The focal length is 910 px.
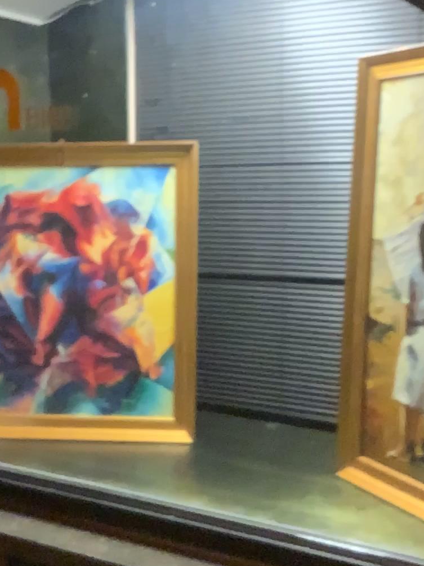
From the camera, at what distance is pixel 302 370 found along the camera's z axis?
295 cm

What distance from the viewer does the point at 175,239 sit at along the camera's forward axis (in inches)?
116

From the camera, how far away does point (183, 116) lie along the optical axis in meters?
3.10

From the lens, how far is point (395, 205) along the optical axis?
2.28 metres

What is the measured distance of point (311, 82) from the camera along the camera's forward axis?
2.81m

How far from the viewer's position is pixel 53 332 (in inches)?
113

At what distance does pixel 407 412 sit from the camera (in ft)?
7.53

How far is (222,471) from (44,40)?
5.74 ft

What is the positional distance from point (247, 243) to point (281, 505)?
1.07 metres

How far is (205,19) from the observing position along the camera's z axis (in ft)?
9.91

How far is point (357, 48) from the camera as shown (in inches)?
106

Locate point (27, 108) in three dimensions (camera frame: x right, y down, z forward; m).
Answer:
(-0.66, -0.63, 3.25)

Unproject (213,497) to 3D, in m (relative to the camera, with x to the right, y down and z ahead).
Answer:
(0.00, 0.50, 2.18)

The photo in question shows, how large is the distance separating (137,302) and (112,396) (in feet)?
0.98

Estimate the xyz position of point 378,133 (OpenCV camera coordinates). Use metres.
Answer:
(0.43, -0.39, 2.35)
